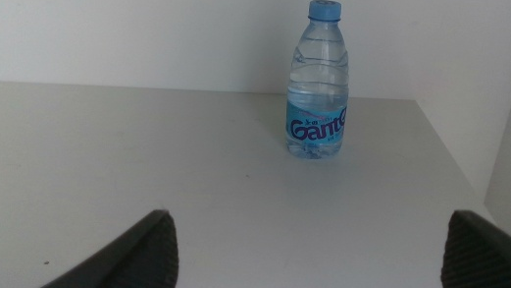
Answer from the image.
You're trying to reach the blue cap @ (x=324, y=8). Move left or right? right
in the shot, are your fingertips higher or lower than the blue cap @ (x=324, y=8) lower
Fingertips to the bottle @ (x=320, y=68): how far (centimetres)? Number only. 36
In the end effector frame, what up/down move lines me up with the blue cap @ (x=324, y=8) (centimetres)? up 2
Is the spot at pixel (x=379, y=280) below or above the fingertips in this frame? below
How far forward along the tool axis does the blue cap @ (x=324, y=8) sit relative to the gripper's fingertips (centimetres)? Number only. 37
